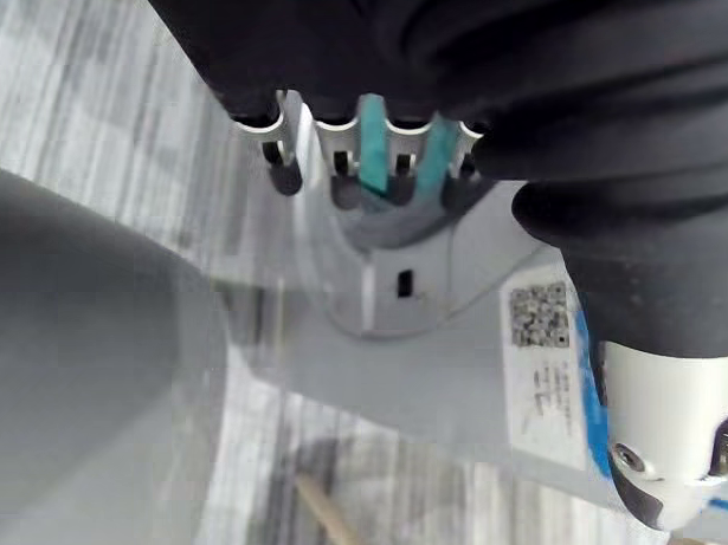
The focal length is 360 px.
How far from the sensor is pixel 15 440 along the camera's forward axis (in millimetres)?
95

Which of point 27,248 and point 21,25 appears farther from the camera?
point 21,25

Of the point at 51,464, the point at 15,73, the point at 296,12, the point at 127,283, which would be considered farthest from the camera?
the point at 15,73

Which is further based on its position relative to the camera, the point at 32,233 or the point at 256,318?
the point at 256,318

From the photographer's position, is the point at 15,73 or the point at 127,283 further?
the point at 15,73

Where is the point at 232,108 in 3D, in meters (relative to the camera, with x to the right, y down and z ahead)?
(-0.040, -0.050, 0.111)

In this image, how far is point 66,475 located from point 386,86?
138 mm

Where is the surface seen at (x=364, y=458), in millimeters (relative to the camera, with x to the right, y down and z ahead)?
(-1, 322, 607)

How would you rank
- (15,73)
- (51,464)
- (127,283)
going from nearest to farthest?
(51,464) → (127,283) → (15,73)

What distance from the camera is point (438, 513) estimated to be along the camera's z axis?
2.135 ft

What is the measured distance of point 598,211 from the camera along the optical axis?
4.7cm

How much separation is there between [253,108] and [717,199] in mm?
107

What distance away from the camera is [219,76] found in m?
0.079

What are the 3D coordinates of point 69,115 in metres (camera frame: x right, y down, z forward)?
(-0.418, -0.222, 0.516)

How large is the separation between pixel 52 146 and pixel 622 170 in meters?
0.670

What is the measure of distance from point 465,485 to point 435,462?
0.091 meters

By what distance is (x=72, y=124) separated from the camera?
0.516 meters

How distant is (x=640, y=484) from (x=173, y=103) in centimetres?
69.7

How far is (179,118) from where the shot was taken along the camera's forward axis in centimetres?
57.9

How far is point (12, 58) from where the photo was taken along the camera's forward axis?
49.9 cm

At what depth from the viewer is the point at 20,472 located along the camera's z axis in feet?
0.308

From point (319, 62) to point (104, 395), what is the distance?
12.6cm

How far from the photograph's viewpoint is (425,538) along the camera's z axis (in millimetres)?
630
